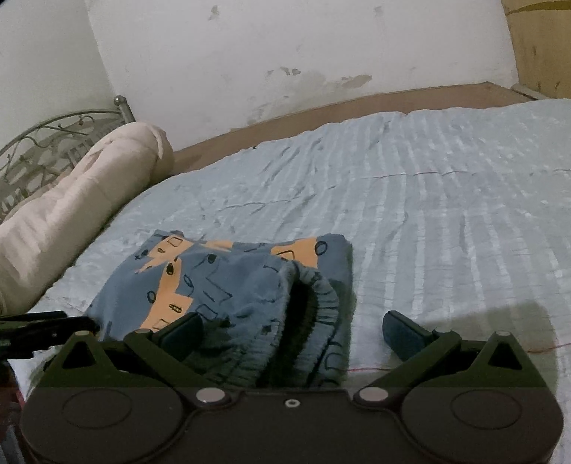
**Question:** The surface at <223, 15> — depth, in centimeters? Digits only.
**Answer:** 109.9

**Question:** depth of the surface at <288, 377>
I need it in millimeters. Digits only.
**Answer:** 120

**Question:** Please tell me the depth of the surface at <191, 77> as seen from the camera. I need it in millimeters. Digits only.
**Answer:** 1371

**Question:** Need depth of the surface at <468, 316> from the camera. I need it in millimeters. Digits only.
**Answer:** 117

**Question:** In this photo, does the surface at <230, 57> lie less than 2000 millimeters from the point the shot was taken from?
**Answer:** yes

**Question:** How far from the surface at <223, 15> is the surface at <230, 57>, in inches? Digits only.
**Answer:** 10.2

